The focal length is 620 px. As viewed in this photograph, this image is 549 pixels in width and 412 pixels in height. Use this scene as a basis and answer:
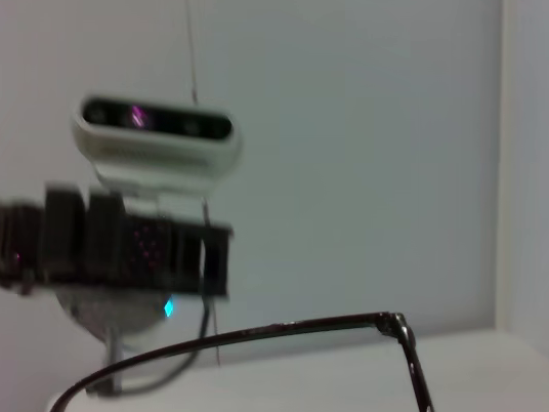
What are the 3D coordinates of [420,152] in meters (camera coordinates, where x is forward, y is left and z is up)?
(0.772, -0.182, 0.067)

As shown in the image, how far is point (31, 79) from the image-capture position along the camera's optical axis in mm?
689

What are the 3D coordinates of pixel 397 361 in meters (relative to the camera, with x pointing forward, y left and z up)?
(0.734, -0.147, -0.184)

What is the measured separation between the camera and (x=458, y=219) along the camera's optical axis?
2.614 feet

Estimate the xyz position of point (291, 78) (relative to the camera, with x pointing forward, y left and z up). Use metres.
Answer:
(0.729, -0.020, 0.150)

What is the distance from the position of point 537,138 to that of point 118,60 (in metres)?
0.473

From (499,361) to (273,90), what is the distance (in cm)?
40.4

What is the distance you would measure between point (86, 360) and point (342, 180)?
1.218 feet

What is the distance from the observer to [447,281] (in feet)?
2.665

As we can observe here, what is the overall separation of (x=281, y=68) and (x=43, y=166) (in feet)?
0.957

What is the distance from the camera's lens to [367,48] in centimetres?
73.7

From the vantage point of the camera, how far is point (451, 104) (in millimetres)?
765

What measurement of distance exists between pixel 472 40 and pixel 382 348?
39.3 centimetres

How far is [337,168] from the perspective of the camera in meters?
0.759

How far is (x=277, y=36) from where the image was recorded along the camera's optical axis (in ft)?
2.354

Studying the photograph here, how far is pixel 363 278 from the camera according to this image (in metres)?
0.795

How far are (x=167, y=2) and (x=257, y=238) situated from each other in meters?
0.289

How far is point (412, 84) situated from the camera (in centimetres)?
75.3
